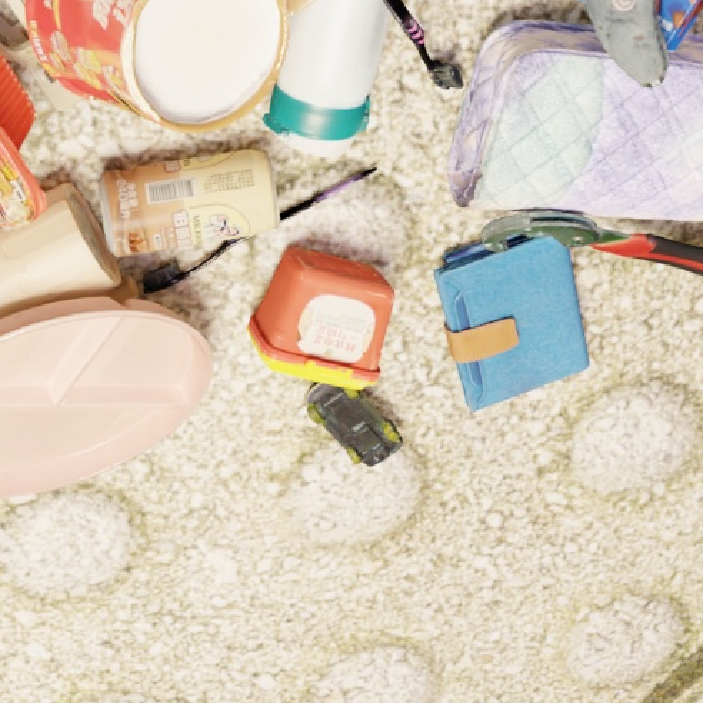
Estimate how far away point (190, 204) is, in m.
0.85
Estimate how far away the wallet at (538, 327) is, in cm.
98.1
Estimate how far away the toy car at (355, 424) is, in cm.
100.3
